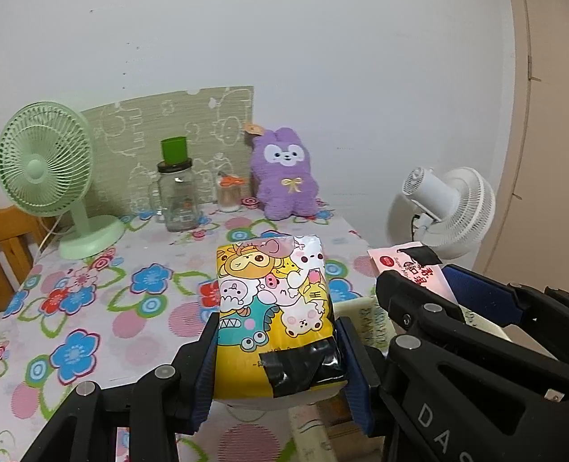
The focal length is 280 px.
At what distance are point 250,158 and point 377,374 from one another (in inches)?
25.23

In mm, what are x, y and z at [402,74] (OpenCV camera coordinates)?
(343, -460, 656)

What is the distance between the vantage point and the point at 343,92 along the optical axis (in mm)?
644

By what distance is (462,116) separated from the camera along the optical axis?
771 millimetres

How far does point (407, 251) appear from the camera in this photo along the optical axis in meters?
0.149

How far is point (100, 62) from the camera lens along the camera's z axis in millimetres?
435

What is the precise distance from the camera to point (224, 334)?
0.315 feet

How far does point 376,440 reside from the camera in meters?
0.171

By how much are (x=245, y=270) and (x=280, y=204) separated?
0.459 meters

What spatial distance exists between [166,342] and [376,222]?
0.744 meters

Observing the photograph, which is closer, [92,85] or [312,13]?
[92,85]

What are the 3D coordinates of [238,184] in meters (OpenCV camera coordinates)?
(-0.096, -0.098, 0.576)

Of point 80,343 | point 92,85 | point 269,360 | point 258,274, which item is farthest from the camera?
point 92,85

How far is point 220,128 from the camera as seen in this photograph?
0.606 meters

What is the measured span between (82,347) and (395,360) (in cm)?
38.0

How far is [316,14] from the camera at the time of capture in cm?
52.5

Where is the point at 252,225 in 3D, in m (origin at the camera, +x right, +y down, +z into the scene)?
(-0.065, -0.011, 0.563)

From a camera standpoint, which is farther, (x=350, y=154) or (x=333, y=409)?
(x=350, y=154)

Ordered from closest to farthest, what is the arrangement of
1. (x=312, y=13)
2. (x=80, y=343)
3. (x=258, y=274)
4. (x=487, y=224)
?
(x=258, y=274), (x=80, y=343), (x=312, y=13), (x=487, y=224)

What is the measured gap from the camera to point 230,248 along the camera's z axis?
0.414 ft

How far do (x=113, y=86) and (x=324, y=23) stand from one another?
0.520 m

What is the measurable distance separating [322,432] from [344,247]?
1.258 ft

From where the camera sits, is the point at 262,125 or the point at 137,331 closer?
the point at 137,331
